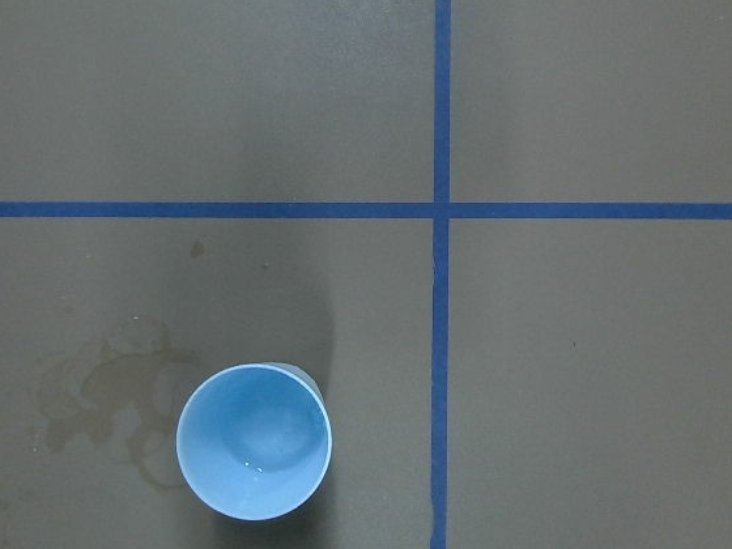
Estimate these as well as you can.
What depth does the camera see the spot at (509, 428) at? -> 38.3 centimeters.
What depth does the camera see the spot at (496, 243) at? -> 38.4 centimeters.
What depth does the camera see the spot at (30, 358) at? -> 38.2 centimeters.
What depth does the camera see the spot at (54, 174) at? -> 38.4 centimeters.
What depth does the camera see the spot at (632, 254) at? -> 38.4 centimeters.
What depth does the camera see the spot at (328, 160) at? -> 38.4 centimeters.
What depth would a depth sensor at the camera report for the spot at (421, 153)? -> 38.4 centimeters.
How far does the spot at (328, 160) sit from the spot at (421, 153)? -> 5.9 centimeters.
